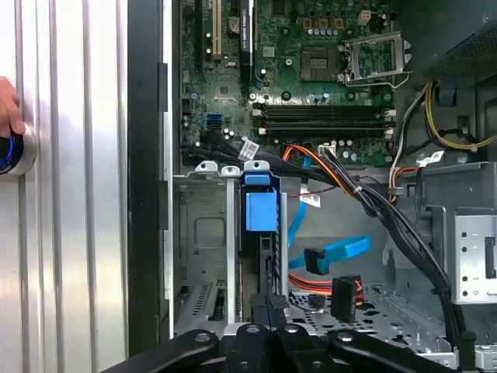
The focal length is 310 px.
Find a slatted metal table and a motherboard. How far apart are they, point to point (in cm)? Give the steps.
Slatted metal table: at (71, 234), depth: about 36.3 cm
Motherboard: at (311, 70), depth: about 35.3 cm
Difference in the image plane: about 34.1 cm
Depth difference = 36.3 - 35.3 = 1.0 cm
Straight-line distance = sqrt(difference in the image plane^2 + depth difference^2) = sqrt(34.1^2 + 1.0^2) = 34.1 cm
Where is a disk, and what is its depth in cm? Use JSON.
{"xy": [260, 225], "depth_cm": 20.9}
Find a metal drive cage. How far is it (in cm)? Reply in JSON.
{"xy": [203, 234], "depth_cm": 36.3}
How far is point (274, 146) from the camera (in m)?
0.35
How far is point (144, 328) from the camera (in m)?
0.19
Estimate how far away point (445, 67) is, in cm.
30.6
